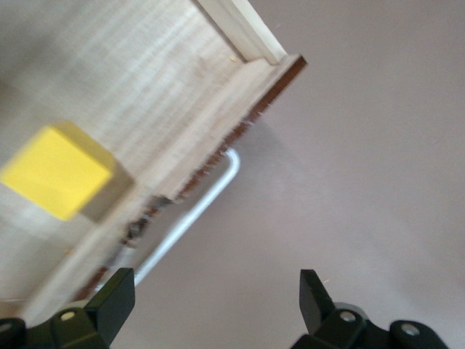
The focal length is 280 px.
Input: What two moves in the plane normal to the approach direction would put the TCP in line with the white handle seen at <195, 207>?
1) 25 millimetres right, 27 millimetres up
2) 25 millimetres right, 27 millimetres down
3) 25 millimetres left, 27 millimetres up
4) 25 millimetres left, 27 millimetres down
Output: 3) 25 millimetres left, 27 millimetres up
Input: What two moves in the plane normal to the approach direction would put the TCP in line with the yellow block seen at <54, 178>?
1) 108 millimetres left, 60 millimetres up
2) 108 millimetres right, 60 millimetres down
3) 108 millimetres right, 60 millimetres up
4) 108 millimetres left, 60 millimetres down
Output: 1) 108 millimetres left, 60 millimetres up
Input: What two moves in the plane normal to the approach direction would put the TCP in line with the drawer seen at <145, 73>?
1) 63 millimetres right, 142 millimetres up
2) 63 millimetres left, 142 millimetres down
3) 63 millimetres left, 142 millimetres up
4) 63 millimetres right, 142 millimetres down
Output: 3) 63 millimetres left, 142 millimetres up
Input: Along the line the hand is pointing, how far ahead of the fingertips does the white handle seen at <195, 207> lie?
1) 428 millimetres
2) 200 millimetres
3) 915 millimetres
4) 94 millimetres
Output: 4) 94 millimetres
